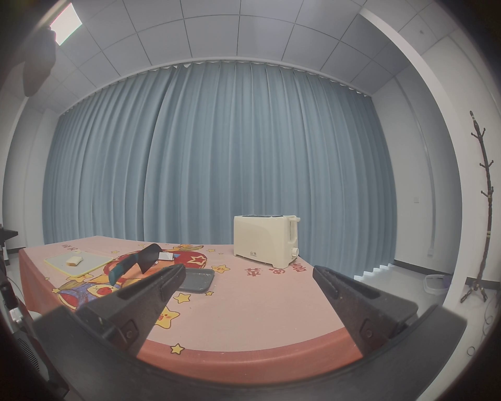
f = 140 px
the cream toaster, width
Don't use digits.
sixteen centimetres

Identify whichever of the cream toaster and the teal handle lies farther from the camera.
the cream toaster

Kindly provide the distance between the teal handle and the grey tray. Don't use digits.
eighteen centimetres

